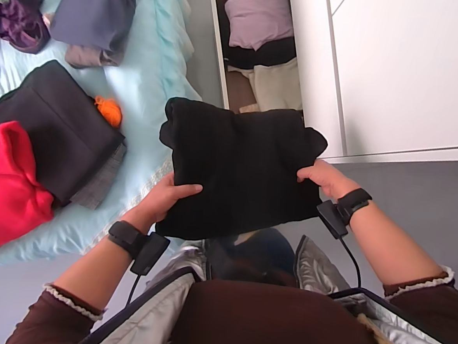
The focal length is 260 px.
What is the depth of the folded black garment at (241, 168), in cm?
54.9
